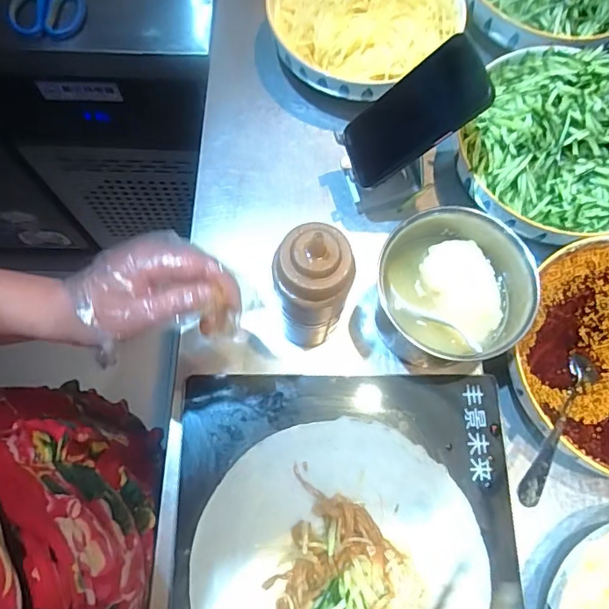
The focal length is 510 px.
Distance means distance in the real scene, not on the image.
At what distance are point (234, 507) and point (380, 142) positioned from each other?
1.185 feet

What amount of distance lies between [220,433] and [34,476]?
15.8cm

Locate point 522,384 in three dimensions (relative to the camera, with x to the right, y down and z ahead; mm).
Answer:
(195, 72, 458)

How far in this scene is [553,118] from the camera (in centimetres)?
49.2

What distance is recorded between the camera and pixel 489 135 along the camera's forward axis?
0.515m

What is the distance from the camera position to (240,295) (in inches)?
14.20

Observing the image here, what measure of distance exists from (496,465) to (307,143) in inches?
15.73

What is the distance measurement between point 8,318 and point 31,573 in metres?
0.164

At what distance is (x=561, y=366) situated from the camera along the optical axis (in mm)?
475

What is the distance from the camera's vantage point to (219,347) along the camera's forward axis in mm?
531

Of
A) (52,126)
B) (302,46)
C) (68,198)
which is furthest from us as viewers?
(68,198)

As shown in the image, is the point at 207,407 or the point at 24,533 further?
the point at 207,407

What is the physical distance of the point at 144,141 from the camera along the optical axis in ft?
2.676

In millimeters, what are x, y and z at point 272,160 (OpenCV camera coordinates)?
(-37, -167, 592)

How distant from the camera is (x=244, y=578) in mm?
432

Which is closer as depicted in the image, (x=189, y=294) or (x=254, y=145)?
(x=189, y=294)

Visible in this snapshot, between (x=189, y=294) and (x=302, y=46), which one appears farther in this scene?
(x=302, y=46)

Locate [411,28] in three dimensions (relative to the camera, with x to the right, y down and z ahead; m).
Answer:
(0.117, -0.301, 0.557)

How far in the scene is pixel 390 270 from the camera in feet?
1.674

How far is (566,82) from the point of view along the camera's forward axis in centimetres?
50.2

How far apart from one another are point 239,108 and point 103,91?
0.720 ft

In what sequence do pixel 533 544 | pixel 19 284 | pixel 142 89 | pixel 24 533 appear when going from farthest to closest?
pixel 142 89, pixel 533 544, pixel 19 284, pixel 24 533

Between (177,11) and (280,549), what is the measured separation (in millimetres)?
626
